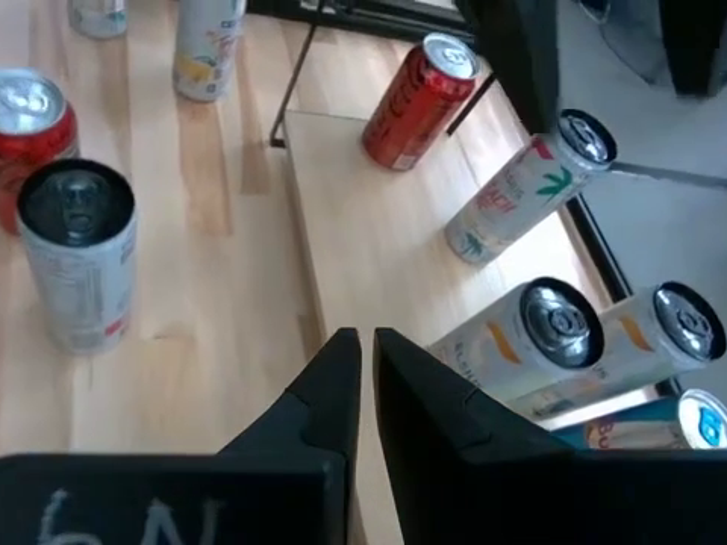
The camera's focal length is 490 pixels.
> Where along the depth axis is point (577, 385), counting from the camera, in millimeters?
365 mm.
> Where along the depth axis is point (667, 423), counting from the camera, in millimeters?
310 mm.
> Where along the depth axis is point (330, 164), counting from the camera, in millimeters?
474 mm.
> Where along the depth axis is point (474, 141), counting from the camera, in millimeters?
658 mm.
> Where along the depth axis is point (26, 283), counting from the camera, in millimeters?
352 mm.
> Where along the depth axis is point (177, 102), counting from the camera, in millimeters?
493 mm.
